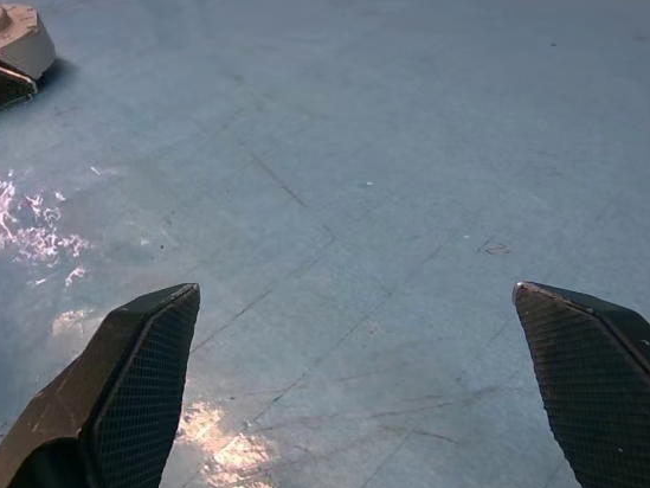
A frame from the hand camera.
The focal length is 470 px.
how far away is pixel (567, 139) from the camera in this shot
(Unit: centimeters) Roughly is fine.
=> around 24 cm
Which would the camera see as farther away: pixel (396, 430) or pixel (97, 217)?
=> pixel (97, 217)
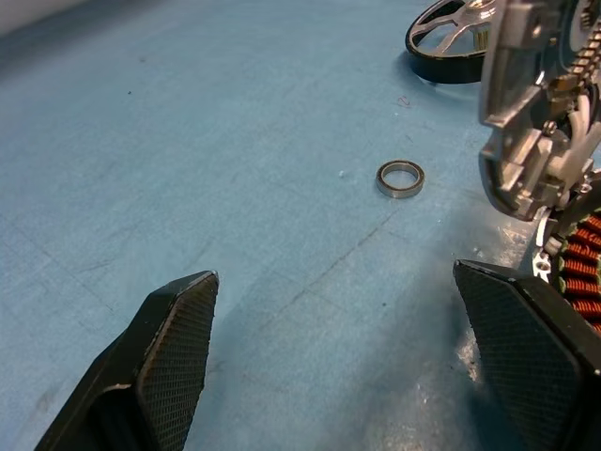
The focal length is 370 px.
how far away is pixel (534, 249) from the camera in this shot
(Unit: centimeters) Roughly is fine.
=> around 12 cm
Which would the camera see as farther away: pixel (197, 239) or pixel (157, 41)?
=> pixel (157, 41)
